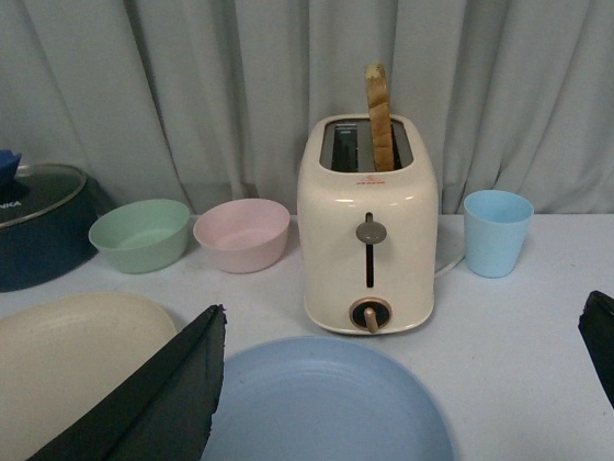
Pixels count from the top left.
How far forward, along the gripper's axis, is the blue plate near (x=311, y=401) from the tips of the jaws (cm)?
approx. 15.8 centimeters
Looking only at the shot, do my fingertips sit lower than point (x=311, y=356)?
no
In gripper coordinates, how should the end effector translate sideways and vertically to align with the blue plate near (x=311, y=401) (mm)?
left: 41 millimeters and down: 251 millimeters
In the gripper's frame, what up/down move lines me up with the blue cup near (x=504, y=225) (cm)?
down: 17.3 centimeters
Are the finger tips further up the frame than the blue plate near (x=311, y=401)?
yes
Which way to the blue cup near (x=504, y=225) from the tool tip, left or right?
right
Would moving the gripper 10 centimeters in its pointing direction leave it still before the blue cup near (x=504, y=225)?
yes
